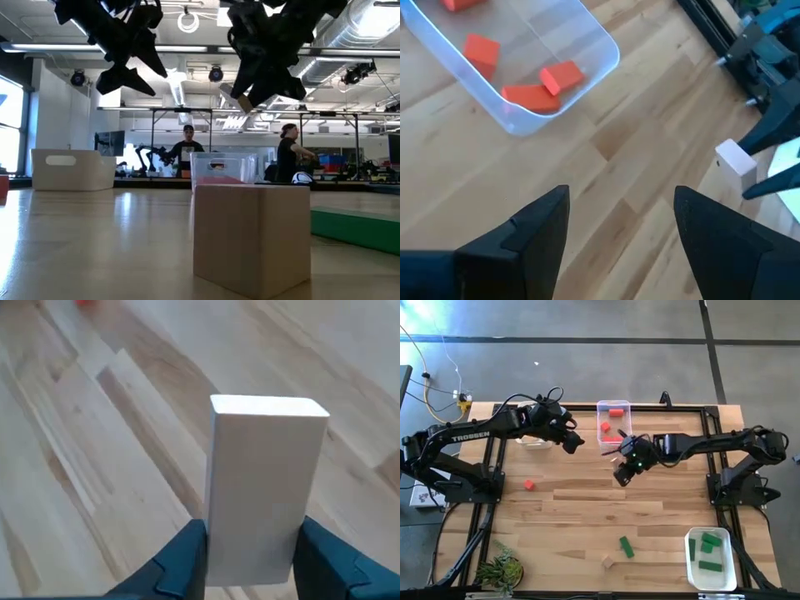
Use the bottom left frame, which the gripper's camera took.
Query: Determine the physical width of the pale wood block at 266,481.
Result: 3.2cm
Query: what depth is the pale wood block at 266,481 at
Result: 9.6cm
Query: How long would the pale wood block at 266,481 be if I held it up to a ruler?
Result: 6.5cm
